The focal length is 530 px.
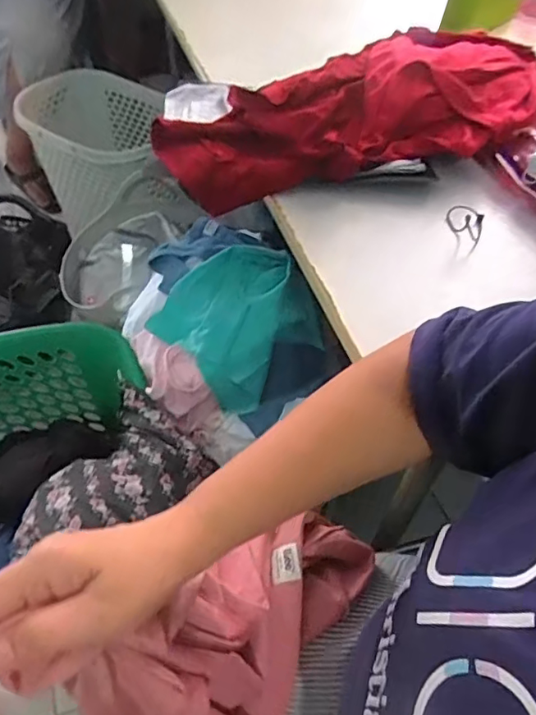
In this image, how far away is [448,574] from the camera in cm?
28.3

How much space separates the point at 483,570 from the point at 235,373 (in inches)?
19.32

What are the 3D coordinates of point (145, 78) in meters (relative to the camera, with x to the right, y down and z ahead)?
(-0.353, -0.806, 1.558)

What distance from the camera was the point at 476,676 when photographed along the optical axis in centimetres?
24.1

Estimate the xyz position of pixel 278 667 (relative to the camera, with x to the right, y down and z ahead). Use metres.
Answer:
(0.008, 0.245, 0.416)

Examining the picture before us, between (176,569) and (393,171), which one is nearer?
(176,569)

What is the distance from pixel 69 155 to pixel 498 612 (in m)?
1.251

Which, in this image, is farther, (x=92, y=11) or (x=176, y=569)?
(x=92, y=11)

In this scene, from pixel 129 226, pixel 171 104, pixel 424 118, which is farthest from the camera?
pixel 129 226

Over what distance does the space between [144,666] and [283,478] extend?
0.137 m

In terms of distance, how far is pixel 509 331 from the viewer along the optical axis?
327 mm

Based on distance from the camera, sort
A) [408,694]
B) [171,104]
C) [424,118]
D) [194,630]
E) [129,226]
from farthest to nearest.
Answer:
[129,226], [171,104], [424,118], [194,630], [408,694]

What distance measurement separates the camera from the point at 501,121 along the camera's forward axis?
63.4 centimetres

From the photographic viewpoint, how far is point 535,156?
620mm

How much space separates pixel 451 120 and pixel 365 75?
0.115m

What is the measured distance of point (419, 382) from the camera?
0.365 m

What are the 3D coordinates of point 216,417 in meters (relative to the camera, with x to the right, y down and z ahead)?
(-0.075, 0.087, 0.769)

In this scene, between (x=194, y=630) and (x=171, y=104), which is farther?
(x=171, y=104)

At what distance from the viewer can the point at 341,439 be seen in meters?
0.353

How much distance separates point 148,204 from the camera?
3.940ft

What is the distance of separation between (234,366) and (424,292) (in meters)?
0.285

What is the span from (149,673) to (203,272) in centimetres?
55.7

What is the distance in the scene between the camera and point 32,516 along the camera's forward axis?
61.8 cm
